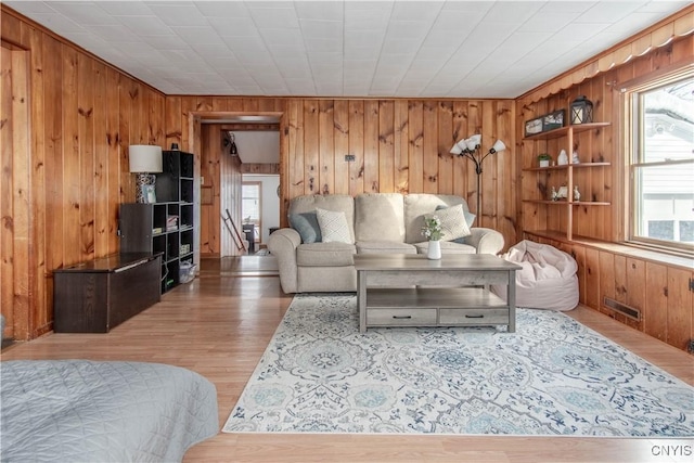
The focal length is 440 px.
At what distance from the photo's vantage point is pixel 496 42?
3.54m

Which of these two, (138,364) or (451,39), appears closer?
(138,364)

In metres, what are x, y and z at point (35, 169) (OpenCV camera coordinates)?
(-2.25, -0.45, 3.18)

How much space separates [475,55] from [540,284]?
2107 millimetres

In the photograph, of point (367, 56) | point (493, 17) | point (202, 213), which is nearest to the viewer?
point (493, 17)

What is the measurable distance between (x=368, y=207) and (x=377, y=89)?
54.3 inches

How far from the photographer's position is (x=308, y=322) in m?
3.56

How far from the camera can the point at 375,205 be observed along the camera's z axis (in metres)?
5.29

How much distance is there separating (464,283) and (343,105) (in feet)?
10.4

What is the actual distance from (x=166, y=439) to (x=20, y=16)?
322 centimetres

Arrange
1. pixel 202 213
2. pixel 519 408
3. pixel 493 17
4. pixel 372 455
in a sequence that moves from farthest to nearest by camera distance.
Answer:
pixel 202 213 → pixel 493 17 → pixel 519 408 → pixel 372 455

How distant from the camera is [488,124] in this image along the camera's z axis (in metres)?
5.64

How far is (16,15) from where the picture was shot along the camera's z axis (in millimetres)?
3006

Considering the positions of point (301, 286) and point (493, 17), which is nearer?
point (493, 17)

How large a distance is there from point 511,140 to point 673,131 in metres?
2.25

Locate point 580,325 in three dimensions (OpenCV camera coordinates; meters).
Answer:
(1.83, 0.74, 3.46)

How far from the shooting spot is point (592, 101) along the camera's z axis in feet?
14.3

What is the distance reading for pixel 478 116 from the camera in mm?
5641

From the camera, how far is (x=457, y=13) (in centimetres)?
297

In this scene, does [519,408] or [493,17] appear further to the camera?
[493,17]

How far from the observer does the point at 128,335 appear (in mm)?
3266

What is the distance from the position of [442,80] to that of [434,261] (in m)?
2.30

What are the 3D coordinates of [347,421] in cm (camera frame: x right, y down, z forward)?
(0, 86, 199)
